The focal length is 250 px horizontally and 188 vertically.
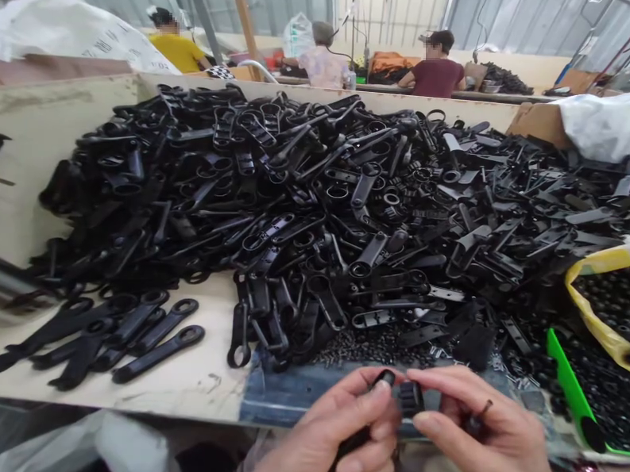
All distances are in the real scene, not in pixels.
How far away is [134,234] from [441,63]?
229.2 centimetres

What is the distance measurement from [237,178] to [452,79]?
2.214m

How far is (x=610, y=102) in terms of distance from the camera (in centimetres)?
33.7

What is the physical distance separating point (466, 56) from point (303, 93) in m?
2.841

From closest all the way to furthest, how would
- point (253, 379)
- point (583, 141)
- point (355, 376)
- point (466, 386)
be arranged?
1. point (466, 386)
2. point (355, 376)
3. point (253, 379)
4. point (583, 141)

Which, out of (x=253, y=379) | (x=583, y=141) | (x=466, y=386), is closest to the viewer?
(x=466, y=386)

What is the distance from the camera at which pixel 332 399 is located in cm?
23.5

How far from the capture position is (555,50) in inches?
73.85

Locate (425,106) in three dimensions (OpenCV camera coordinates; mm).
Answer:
(210, -329, 430)

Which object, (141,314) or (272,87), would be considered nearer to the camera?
(141,314)

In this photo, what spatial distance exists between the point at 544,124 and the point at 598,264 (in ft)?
1.258

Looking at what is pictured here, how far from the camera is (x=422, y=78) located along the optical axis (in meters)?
1.673

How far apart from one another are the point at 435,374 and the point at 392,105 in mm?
544

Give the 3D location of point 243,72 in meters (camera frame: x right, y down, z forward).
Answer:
(-0.232, -0.727, 0.857)

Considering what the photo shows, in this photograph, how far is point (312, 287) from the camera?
1.210ft

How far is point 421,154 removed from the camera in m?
0.401

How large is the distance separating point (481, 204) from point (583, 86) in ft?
9.807

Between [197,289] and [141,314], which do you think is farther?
[197,289]

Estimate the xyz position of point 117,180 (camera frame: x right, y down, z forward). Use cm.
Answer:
(-28.5, -11.1, 43.0)

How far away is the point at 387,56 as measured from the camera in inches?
85.46

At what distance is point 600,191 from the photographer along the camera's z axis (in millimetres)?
365

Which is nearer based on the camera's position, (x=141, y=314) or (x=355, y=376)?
(x=355, y=376)

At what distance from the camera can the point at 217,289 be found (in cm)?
44.1
